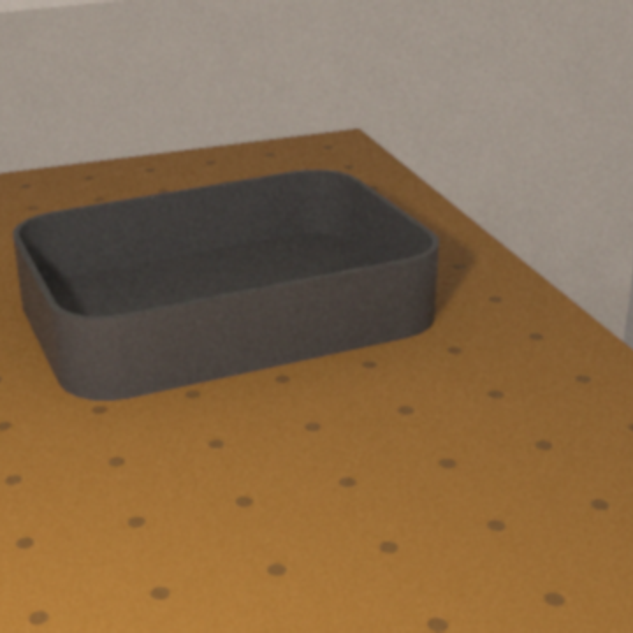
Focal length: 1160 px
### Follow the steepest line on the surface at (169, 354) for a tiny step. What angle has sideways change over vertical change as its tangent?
0°

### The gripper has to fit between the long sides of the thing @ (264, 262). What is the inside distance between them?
16 cm

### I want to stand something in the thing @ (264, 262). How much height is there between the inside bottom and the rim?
5 cm

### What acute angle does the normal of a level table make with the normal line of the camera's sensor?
63°

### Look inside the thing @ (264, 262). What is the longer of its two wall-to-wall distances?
23 cm

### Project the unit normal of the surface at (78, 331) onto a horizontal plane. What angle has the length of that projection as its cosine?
0°

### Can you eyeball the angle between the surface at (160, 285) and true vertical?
90°

